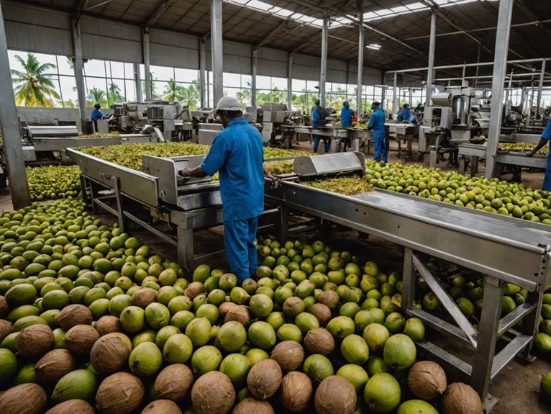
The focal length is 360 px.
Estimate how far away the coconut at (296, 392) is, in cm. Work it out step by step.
Edges: (296, 371), (296, 413)
Actual size ≈ 23.4 cm
Size in the image = 413 - 371 = 42 px
Depth = focal length × actual size / size in the image = 360 × 23.4 / 42 = 200.6 cm
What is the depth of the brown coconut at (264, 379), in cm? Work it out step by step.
Edges: (264, 359), (264, 400)
Actual size ≈ 22.5 cm
Size in the image = 400 - 359 = 41 px
Depth = focal length × actual size / size in the image = 360 × 22.5 / 41 = 197.6 cm
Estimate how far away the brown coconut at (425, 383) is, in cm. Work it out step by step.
Edges: (407, 381), (447, 381)
Actual size ≈ 23.1 cm
Size in the image = 447 - 407 = 40 px
Depth = focal length × actual size / size in the image = 360 × 23.1 / 40 = 207.9 cm
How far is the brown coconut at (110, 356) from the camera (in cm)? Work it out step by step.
Edges: (110, 332), (110, 374)
Actual size ≈ 23.8 cm
Size in the image = 374 - 332 = 42 px
Depth = focal length × actual size / size in the image = 360 × 23.8 / 42 = 204.0 cm
